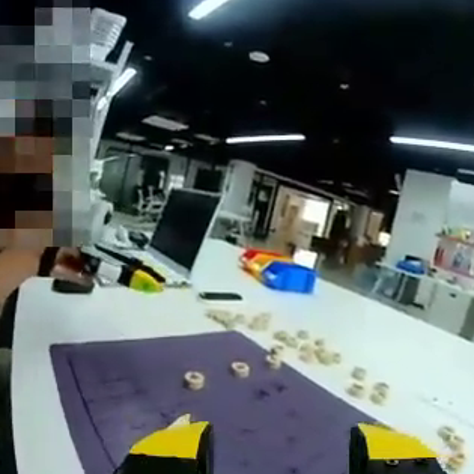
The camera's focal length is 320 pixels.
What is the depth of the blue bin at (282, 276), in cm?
111.4
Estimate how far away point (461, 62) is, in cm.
177.2
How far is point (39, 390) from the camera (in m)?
0.28
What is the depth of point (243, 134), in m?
5.09
